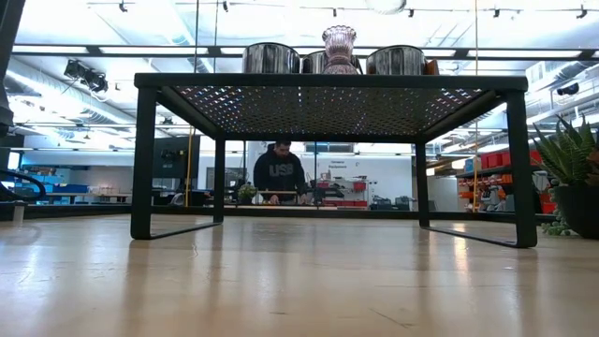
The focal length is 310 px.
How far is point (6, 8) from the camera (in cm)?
39.7
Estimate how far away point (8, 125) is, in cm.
41.9
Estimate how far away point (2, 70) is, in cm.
41.2
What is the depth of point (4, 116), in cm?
41.0
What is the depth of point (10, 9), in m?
0.405
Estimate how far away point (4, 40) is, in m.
0.404
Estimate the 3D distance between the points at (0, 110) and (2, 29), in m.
0.105
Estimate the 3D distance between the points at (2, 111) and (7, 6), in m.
0.138
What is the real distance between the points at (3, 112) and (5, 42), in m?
0.093
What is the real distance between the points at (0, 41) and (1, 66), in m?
0.033
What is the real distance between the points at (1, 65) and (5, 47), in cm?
2.4
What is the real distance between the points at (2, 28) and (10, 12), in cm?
2.8
